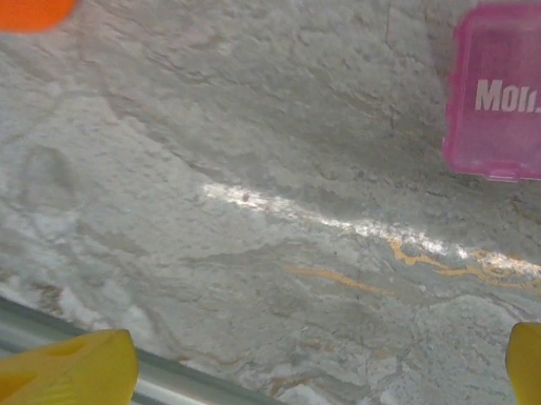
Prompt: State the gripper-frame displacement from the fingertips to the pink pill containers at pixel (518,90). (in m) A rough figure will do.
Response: 0.05 to the right, 0.05 up, 0.03 forward

